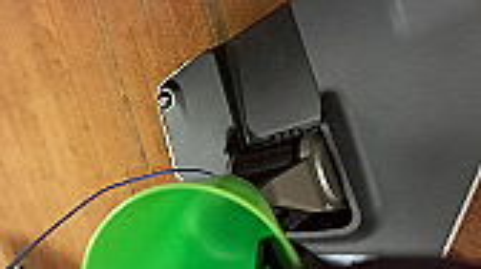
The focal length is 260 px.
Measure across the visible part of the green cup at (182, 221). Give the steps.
Physical size ≈ 8.8 cm
Edges: (104, 221), (276, 221)
Size in pixels = 276 − 104 = 172 px
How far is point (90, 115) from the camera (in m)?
1.405
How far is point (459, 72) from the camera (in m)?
0.334
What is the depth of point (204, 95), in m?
0.584
